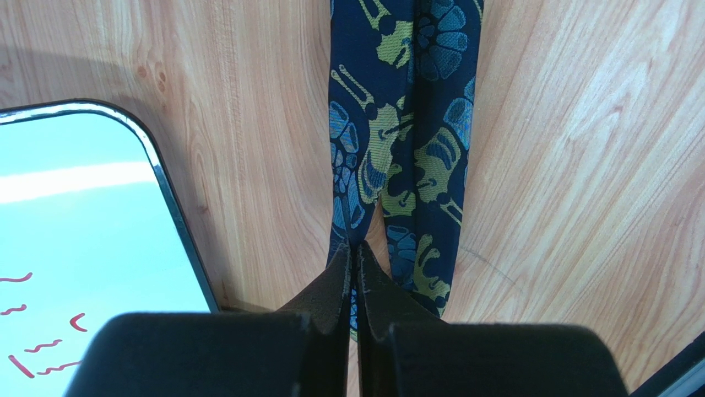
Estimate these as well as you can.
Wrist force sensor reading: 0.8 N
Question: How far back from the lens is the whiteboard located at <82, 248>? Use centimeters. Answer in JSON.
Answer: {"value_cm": 17.7}

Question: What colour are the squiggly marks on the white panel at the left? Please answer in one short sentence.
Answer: The squiggly marks are red.

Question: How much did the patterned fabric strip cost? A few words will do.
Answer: Can't tell from the photo.

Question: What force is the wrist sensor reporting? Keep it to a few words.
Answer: 0.8 N

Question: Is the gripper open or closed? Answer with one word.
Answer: Closed

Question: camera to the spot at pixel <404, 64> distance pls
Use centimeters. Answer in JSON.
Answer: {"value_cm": 11.1}

